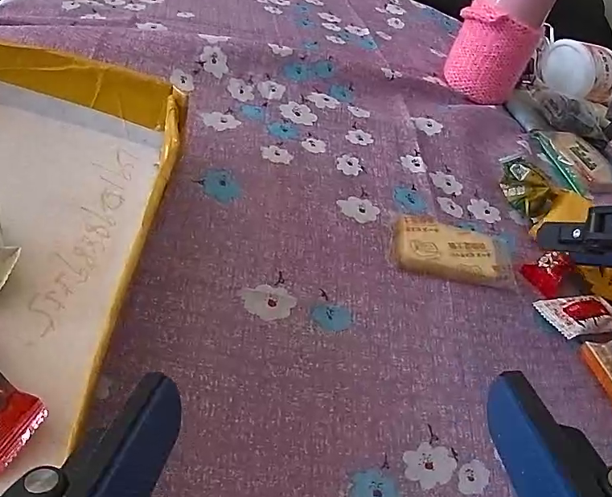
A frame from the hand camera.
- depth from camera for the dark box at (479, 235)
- I don't see the dark box anywhere in the frame.
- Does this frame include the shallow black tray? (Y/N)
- N
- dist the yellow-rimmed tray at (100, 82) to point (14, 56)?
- approximately 63 mm
